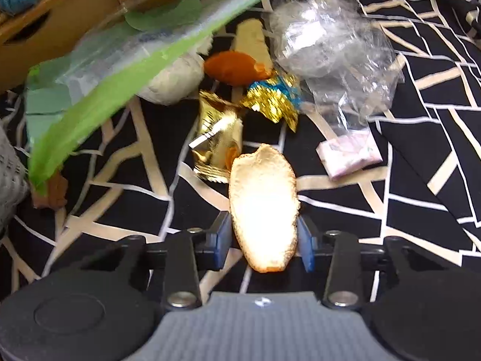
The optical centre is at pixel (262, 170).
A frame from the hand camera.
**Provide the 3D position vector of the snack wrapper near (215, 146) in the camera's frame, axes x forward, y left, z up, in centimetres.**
[18.1, 3.1, 0.4]

